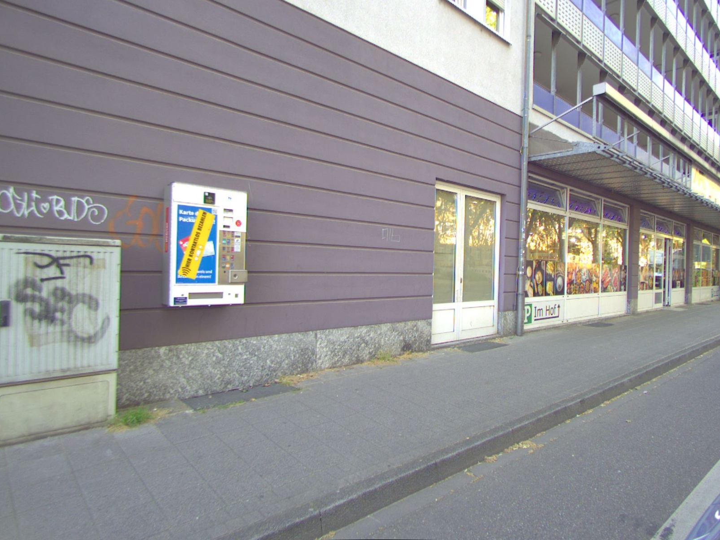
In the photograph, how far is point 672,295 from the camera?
1517cm

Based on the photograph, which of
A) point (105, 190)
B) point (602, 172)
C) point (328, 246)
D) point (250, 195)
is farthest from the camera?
point (602, 172)

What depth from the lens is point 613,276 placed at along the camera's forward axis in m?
11.4

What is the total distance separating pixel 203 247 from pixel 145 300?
0.66 m

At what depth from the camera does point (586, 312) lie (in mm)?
10314

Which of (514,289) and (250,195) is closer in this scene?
(250,195)

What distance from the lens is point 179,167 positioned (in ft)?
13.6

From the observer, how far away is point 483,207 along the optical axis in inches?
297

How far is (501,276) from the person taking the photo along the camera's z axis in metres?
7.88

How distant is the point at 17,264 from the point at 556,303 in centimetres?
899

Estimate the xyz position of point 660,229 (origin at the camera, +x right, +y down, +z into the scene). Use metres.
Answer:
(9.70, -1.26, 13.91)

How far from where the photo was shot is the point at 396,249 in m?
5.96

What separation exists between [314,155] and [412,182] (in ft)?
5.42

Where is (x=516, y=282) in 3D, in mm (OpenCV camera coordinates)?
(2872, 224, 8014)

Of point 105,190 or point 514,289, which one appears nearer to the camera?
point 105,190

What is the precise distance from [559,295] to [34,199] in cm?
903

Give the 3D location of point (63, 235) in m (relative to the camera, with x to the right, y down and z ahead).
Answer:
(-2.19, -0.25, 3.43)

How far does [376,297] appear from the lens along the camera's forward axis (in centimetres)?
578

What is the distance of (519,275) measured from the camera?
8031 mm

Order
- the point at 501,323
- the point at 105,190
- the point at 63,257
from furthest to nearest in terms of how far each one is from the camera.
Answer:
1. the point at 501,323
2. the point at 105,190
3. the point at 63,257

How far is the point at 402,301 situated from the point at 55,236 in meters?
3.97

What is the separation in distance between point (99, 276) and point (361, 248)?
9.54ft
